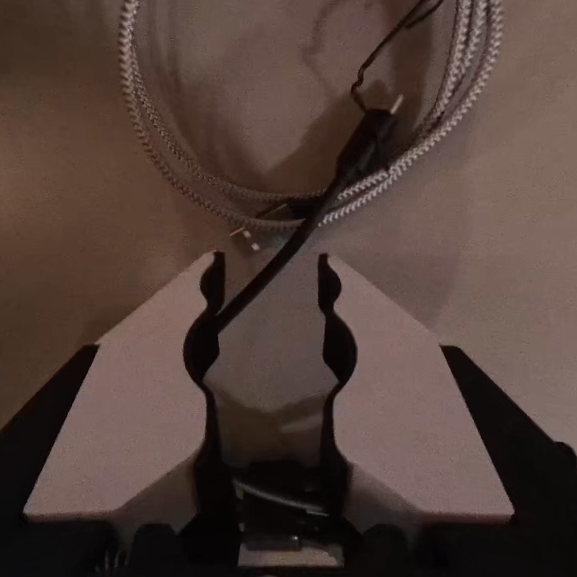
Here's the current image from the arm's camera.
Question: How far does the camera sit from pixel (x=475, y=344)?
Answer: I'd say 16.7 cm.

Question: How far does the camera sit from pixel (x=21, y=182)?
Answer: I'd say 18.4 cm.

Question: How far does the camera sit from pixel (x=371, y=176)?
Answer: I'd say 15.0 cm.

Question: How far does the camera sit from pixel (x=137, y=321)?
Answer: I'd say 10.1 cm.

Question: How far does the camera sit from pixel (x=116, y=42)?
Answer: I'd say 16.7 cm.

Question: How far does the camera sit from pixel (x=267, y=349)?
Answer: I'd say 18.1 cm.

